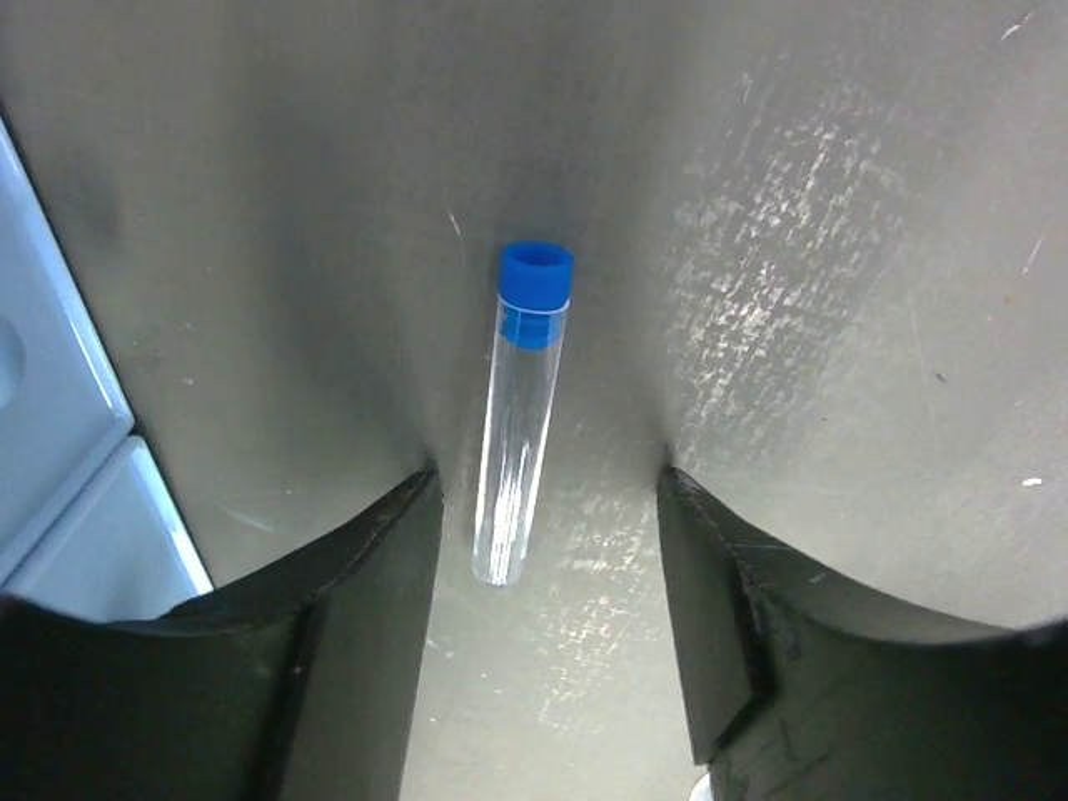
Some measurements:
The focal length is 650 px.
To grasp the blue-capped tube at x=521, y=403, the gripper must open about 13 mm.
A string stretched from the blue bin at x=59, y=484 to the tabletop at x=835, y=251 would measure 150 mm.
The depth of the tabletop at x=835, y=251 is 120 mm.
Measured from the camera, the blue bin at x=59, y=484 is 119 mm away.
